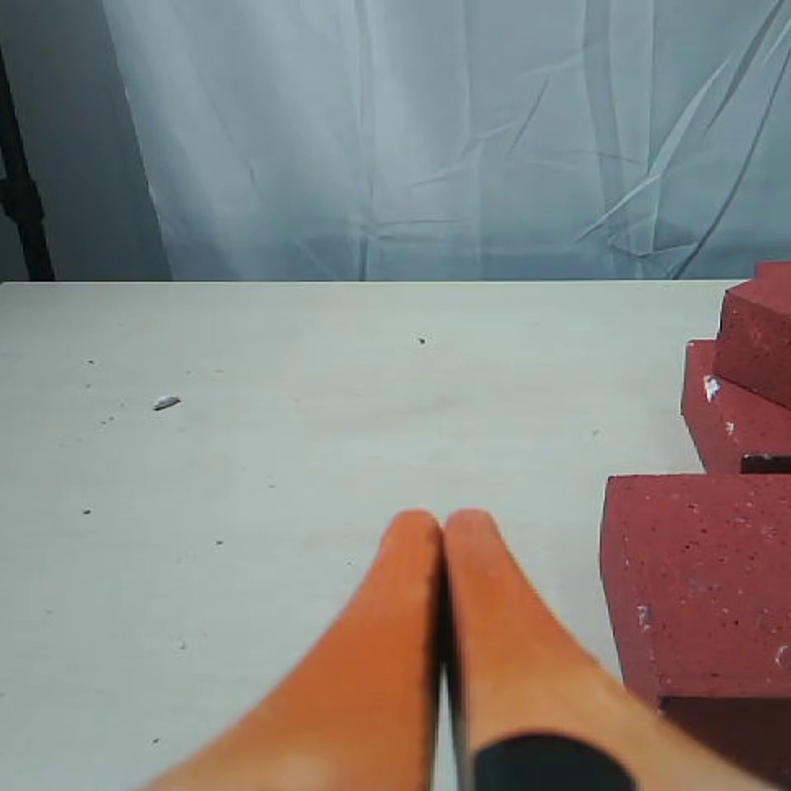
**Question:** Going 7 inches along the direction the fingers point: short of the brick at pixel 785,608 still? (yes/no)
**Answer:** no

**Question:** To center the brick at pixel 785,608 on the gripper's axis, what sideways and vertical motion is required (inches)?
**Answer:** It's 5.0 inches right and 4.7 inches down in the gripper's frame.

